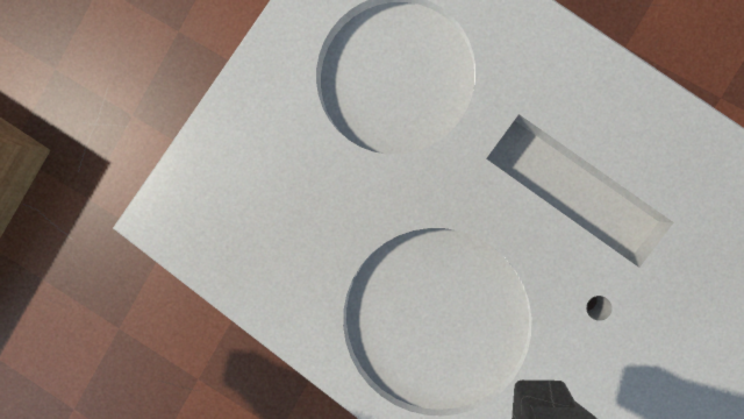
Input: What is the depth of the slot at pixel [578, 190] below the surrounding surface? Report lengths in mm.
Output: 11 mm.
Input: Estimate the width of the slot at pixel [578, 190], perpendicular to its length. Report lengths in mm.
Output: 13 mm.
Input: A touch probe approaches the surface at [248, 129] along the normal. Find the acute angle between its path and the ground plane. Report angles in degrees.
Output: 90 degrees.
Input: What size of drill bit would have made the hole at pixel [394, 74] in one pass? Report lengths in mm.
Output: 40 mm.
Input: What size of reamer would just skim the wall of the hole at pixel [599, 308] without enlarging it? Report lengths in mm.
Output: 6 mm.
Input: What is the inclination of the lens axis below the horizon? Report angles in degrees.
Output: 83 degrees.
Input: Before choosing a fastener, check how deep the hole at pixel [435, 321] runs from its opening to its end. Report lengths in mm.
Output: 5 mm.
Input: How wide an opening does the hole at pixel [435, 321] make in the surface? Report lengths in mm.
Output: 46 mm.
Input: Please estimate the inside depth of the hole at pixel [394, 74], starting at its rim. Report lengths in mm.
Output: 6 mm.
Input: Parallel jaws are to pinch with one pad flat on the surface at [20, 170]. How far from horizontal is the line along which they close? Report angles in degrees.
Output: 0 degrees.
